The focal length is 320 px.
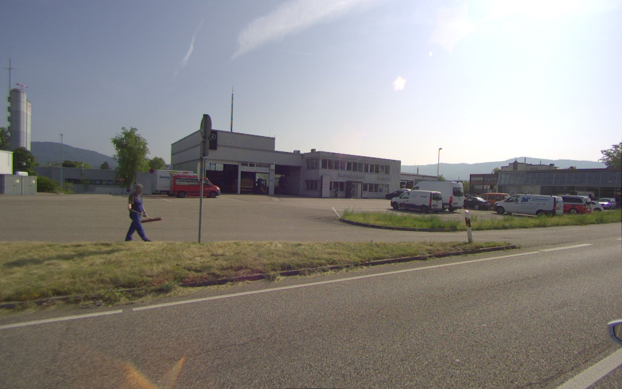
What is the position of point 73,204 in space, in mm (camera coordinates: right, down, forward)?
(-14303, 423, 18970)

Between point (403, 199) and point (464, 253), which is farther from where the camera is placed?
point (403, 199)

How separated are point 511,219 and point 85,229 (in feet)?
69.6

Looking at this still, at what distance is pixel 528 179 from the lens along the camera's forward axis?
6512cm

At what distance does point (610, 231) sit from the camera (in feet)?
51.5

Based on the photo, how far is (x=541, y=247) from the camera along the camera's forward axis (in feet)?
33.2

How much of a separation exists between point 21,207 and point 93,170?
240 ft

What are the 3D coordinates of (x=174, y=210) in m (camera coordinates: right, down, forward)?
(-7.77, 0.75, 17.82)

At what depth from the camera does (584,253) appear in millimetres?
9071

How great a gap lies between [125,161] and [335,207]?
214 ft

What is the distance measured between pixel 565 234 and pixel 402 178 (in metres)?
51.6

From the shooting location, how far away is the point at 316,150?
156ft

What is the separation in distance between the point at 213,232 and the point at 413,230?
8.62 metres

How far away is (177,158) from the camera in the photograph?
181ft

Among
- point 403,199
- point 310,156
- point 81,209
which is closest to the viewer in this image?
point 81,209

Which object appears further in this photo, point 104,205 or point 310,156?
point 310,156

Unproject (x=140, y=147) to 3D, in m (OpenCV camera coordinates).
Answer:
(-40.83, -11.25, 75.15)

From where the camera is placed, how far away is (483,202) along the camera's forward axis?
110 ft

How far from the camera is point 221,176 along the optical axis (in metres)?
66.6

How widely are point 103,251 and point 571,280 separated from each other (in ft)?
29.2

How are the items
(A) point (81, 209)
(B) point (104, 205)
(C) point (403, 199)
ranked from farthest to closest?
(C) point (403, 199) → (B) point (104, 205) → (A) point (81, 209)

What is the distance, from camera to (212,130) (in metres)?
42.8

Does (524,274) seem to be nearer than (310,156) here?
Yes
